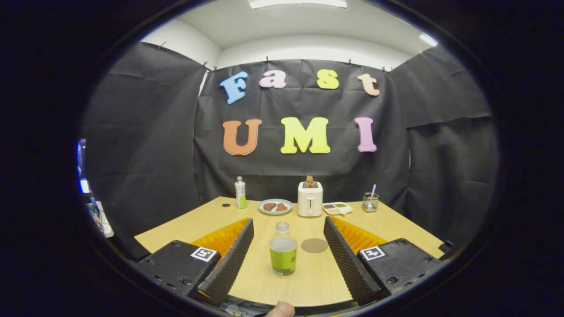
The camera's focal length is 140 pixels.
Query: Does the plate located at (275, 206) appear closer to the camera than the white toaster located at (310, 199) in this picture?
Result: No.
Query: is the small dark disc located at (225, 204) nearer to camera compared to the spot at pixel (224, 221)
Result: No.
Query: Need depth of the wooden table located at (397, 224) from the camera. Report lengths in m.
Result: 0.428
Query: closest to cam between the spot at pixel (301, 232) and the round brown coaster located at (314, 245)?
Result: round brown coaster located at (314, 245)
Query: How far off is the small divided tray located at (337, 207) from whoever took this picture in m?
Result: 0.744
